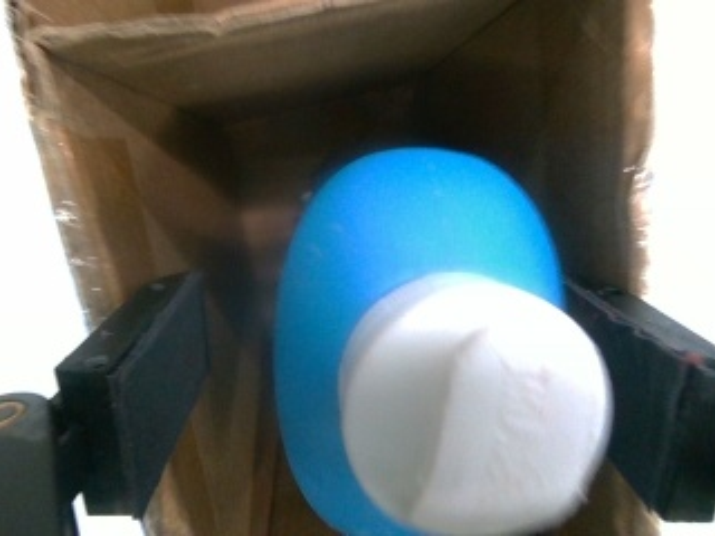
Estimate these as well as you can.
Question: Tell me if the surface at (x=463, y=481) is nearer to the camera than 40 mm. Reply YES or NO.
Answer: NO

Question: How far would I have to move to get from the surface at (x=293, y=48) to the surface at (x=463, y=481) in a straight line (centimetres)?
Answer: ~8.3 cm

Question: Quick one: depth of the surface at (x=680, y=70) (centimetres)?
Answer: ~24.3 cm

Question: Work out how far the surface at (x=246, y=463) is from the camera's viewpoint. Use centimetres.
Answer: ~15.9 cm

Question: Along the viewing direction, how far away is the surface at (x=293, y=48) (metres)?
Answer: ~0.097 m

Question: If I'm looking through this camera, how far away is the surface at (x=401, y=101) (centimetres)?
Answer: ~22.8 cm

